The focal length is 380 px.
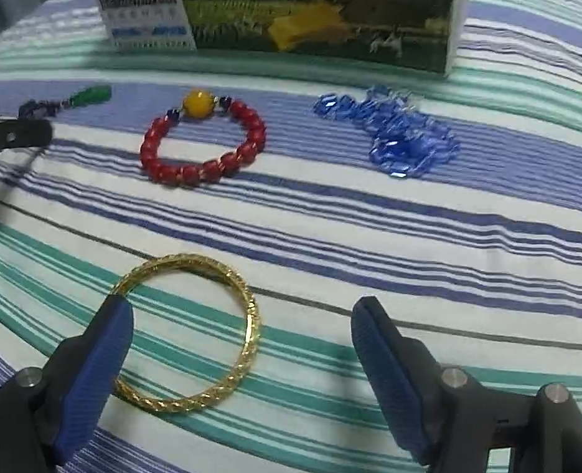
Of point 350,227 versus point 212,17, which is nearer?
point 350,227

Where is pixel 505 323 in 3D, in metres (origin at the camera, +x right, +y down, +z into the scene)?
(0.087, 0.037, 0.135)

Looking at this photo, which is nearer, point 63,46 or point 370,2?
point 370,2

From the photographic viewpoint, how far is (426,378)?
3.17 inches

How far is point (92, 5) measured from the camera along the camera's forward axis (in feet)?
1.19

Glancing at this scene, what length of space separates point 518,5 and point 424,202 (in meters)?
0.30

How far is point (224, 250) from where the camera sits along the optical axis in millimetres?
164

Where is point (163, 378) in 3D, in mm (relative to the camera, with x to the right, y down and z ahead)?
(-46, 55, 132)

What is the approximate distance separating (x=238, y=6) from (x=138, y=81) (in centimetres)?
9.2

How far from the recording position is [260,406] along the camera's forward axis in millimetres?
127

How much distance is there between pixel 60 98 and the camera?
0.25 meters

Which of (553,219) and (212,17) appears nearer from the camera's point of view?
(553,219)

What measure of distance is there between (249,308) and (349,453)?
66 mm

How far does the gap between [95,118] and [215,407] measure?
202 mm

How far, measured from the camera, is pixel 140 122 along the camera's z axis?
0.717 feet

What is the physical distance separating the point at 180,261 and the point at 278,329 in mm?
51

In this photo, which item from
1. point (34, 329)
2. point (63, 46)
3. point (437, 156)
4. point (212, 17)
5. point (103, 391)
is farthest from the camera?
point (63, 46)

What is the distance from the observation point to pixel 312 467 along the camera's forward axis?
4.45 inches

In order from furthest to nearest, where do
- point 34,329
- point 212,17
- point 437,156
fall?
point 212,17, point 437,156, point 34,329

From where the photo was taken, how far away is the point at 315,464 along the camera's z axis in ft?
0.37

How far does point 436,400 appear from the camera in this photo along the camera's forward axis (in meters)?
0.07

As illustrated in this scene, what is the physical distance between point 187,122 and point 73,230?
9.3 centimetres

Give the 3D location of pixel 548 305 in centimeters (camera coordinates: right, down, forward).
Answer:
(11.2, 3.2, 13.6)
